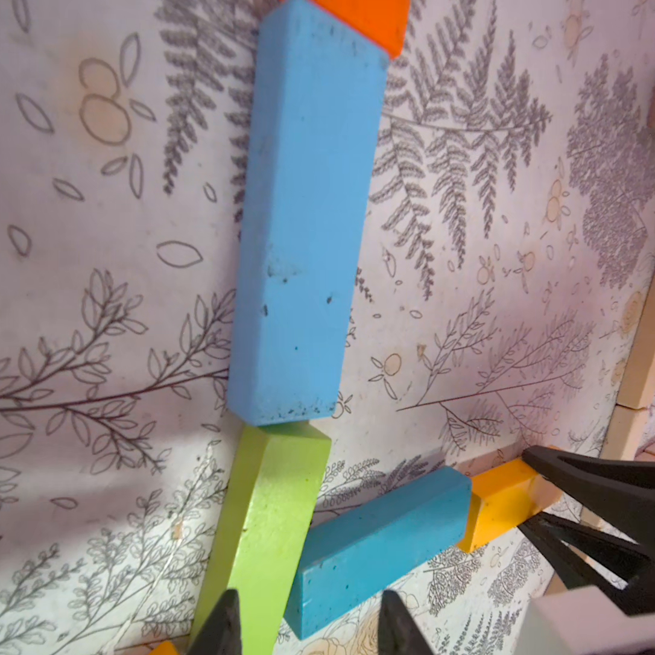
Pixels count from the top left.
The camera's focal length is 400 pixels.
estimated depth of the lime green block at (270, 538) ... 11.6cm
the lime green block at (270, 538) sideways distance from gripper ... Left: 1.2cm
